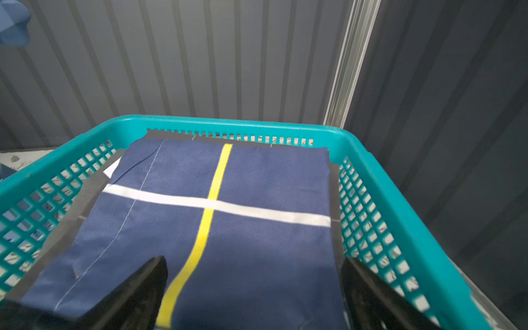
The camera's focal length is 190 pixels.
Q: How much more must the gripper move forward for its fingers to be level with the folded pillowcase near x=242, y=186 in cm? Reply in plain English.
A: 9.1 centimetres more.
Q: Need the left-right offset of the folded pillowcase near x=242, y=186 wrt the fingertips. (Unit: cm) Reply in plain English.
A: 1.7 centimetres left or so.
